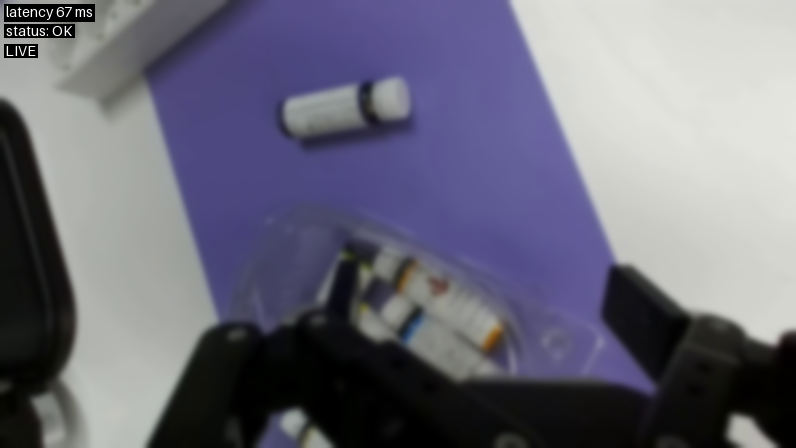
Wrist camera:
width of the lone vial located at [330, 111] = 2.4 centimeters.
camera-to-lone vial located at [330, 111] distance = 25.4 centimeters.
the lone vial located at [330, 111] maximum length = 8.0 centimeters.
